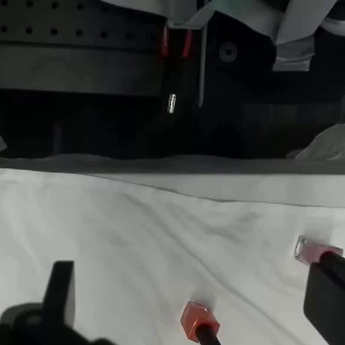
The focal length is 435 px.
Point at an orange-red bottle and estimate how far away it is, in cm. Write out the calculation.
Position in the image: (200, 320)
Opposite edges: (186, 337), (216, 320)
Size in pixels = sqrt((216 - 186)^2 + (337 - 320)^2) = 34 px
True size ≈ 3.6 cm
Distance from the camera = focal length * true size / size in pixels = 435 * 3.6 / 34 = 46.1 cm
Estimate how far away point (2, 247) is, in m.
0.468
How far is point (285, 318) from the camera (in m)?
0.485
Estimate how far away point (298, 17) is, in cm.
41.1
